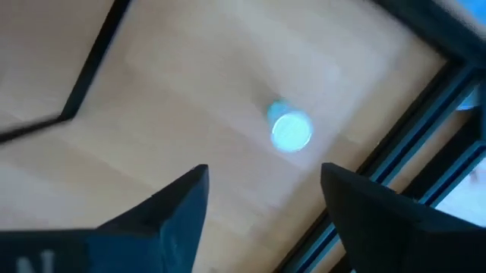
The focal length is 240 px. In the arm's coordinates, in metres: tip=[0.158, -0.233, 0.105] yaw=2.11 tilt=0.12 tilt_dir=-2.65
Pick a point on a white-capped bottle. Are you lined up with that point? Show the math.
White-capped bottle: at (291, 131)
Going straight down, the gripper lands at: (253, 124)
Error right in the picture ≈ 0.021 m
Error up in the picture ≈ 0.008 m, ignoring height (the point only appears below the landing spot because of the viewpoint)
Picture right, in the arm's axes = (cos(yaw), sin(yaw)) = (cos(2.11), sin(2.11)) = (-0.513, 0.858)
Picture up, in the arm's axes = (-sin(yaw), cos(yaw)) = (-0.858, -0.513)
Move = error right * picture right + error up * picture up = 0.021 * (-0.513, 0.858) + 0.008 * (-0.858, -0.513) = (-0.018, 0.014) m
New position = tip + move = (0.158, -0.233) + (-0.018, 0.014) = (0.140, -0.219) m
Distance to move = sqrt((-0.018)^2 + 0.014^2) = 0.023 m
Lined up (within 0.02 m)? 0.023 >= 0.02, so no
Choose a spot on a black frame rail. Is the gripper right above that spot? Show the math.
Black frame rail: at (395, 158)
Going straight down, the gripper lands at: (253, 124)
Error right in the picture ≈ 0.125 m
Error up in the picture ≈ -0.028 m
Picture right, in the arm's axes = (cos(yaw), sin(yaw)) = (cos(2.11), sin(2.11)) = (-0.513, 0.858)
Picture up, in the arm's axes = (-sin(yaw), cos(yaw)) = (-0.858, -0.513)
Move = error right * picture right + error up * picture up = 0.125 * (-0.513, 0.858) + (-0.028) * (-0.858, -0.513) = (-0.040, 0.122) m
New position = tip + move = (0.158, -0.233) + (-0.040, 0.122) = (0.118, -0.111) m
Distance to move = sqrt((-0.040)^2 + 0.122^2) = 0.128 m
Lined up (within 0.02 m)? 0.128 >= 0.02, so no
